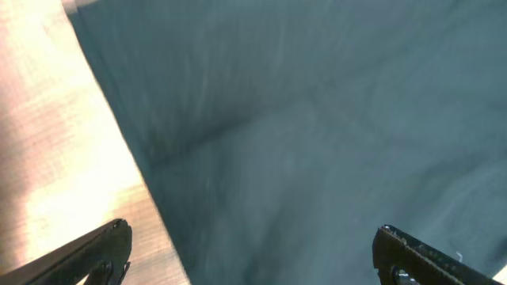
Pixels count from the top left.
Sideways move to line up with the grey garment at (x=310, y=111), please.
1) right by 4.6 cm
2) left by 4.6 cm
1

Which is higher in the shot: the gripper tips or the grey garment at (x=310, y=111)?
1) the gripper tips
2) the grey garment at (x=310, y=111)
2

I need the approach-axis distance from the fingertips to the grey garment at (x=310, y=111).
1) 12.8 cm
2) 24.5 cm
1

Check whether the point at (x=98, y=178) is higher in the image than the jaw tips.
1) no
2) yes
2

